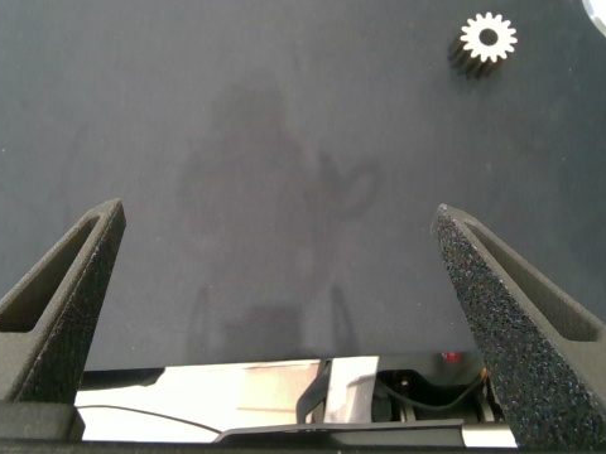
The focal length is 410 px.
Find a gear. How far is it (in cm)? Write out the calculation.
Location: (481, 48)
Edge pixels: (465, 27), (500, 62)
Span in the image = √((500 − 465)² + (62 − 27)²) = 49 px
Actual span ≈ 4.0 cm
Depth = focal length × actual span ÷ span in the image = 410 × 4.0 ÷ 49 = 33.5 cm
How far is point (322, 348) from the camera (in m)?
0.321
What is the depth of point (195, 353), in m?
0.325
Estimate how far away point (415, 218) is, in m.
0.331
